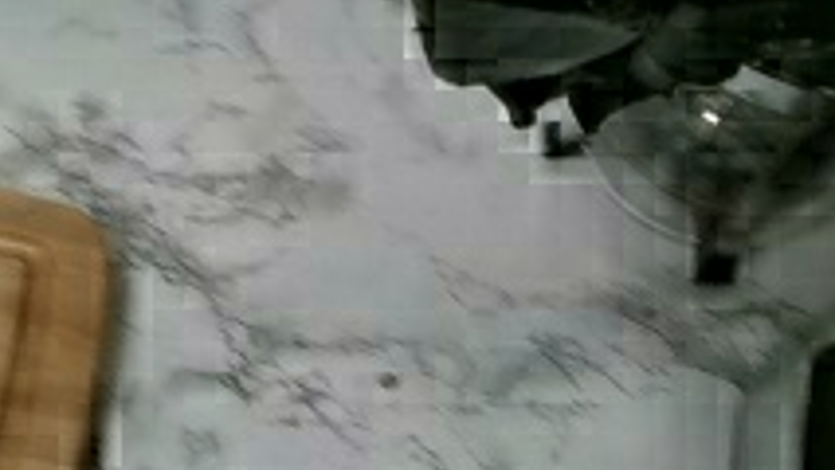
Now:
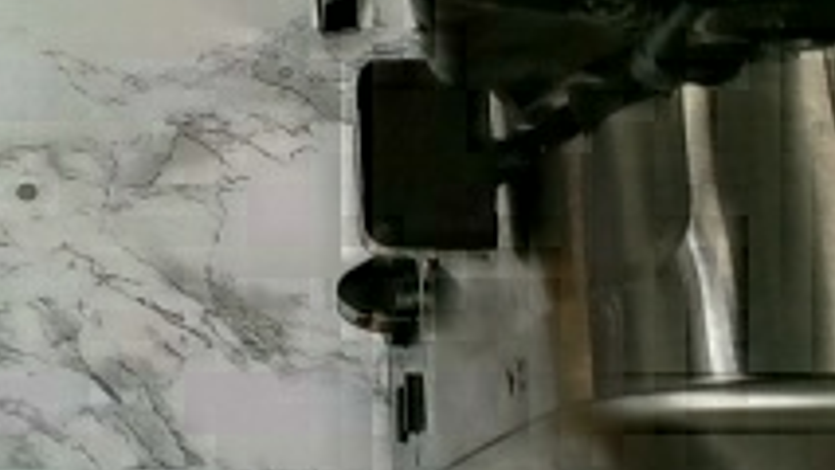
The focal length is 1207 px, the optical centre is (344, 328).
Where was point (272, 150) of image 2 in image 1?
[625, 384]
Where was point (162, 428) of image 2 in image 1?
out of view
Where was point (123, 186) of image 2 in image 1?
[477, 391]
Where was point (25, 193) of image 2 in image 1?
[386, 382]
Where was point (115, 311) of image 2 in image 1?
out of view
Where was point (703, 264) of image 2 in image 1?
out of view
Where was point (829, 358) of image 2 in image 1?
out of view
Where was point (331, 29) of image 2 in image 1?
[704, 280]
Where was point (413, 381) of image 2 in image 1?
out of view
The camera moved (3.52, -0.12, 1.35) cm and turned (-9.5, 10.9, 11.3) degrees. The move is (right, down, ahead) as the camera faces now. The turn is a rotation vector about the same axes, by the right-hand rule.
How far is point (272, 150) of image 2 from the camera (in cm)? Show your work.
In image 1: (625, 384)
Lens distortion: small
Without the rotation = (625, 384) rotated by (9.5, -10.9, -11.3) degrees = (379, 152)
Parallax in x = 379 − 272 = 107 px
Pixels from centre = 379 − 344 = 35 px
Depth = (focal length × move right − pixels from centre × move ahead) / parallax = (1207 × 3.52 − 35 × 1.35) / 107 = (4248.64 − 47.25) / 107 = 4201.39 / 107 = 39.3 cm
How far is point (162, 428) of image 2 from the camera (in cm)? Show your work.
In image 1: out of view, so can't triangulate
Depth by eye ≈ 36.5 cm
